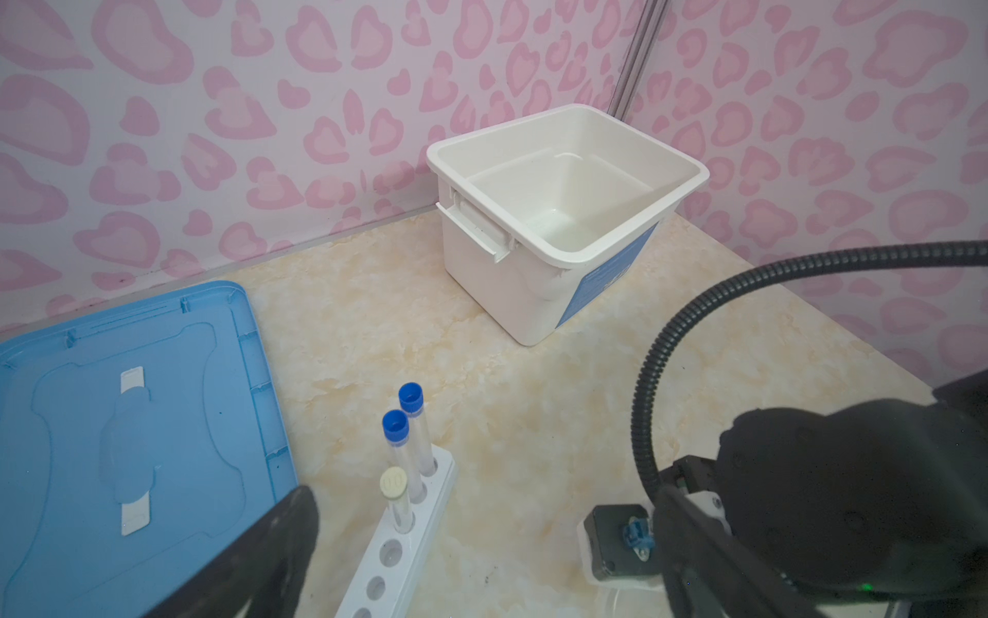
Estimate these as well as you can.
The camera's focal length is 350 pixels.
Query: Should the end effector go left or right so it's aligned with the white-capped test tube seen at (392, 479)?
Result: Left.
Query: How far from the camera would you say the white-capped test tube seen at (392, 479) is?
Result: 19.3 centimetres.
